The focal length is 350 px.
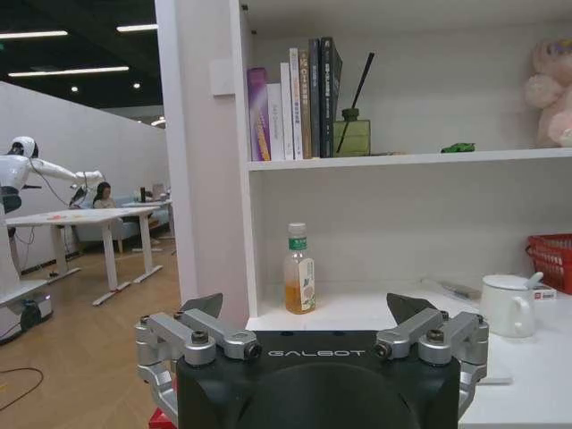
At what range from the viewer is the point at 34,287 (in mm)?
2585

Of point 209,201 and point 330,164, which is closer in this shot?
point 330,164

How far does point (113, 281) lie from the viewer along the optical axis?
326.0 cm

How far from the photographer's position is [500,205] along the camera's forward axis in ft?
3.175

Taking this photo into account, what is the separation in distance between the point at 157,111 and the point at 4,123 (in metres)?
2.507

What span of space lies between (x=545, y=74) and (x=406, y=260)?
575mm

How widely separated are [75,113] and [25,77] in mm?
1549

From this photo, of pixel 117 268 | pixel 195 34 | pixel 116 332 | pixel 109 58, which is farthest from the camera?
pixel 109 58

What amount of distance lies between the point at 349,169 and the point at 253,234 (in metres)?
0.344

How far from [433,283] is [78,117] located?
5318mm

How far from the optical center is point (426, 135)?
3.116 ft

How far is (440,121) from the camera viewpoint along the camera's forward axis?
0.943 meters

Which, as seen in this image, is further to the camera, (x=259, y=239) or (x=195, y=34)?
(x=195, y=34)

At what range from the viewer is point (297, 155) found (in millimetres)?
789

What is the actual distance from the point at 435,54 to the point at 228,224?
2.377ft

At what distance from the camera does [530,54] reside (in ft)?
2.980

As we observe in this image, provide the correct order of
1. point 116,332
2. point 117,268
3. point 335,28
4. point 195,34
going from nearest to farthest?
point 335,28
point 195,34
point 116,332
point 117,268

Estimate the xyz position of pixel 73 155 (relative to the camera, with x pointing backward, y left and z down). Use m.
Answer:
(-4.654, 2.847, -0.860)

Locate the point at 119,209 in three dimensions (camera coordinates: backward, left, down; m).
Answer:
(-3.843, 1.843, -0.110)

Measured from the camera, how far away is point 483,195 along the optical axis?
3.171 feet

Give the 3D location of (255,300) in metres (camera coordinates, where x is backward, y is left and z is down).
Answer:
(-0.786, 0.072, 0.181)

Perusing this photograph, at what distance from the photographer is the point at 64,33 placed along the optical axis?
570.1 cm

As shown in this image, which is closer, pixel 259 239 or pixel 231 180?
pixel 259 239
